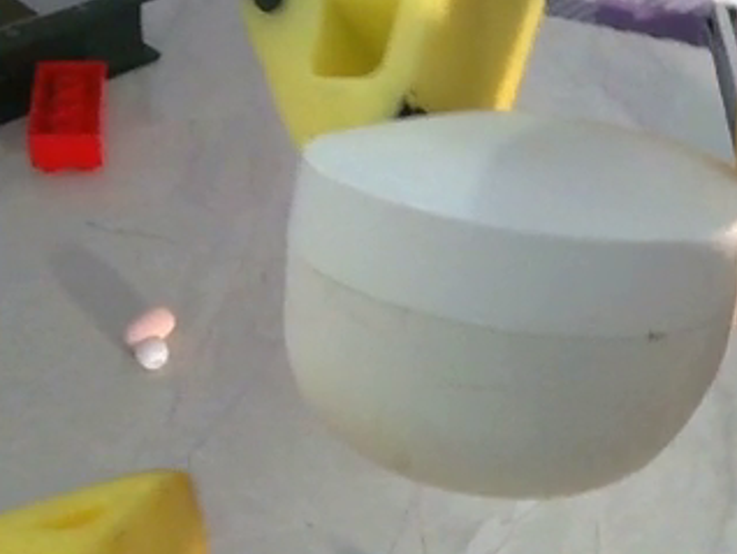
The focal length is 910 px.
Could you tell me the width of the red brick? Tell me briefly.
Maybe 3.6 centimetres.
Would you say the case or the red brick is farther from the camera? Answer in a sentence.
The more distant is the red brick.
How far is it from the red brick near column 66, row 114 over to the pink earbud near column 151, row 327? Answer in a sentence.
That's roughly 13.8 centimetres.
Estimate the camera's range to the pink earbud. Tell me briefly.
About 36.2 centimetres from the camera.
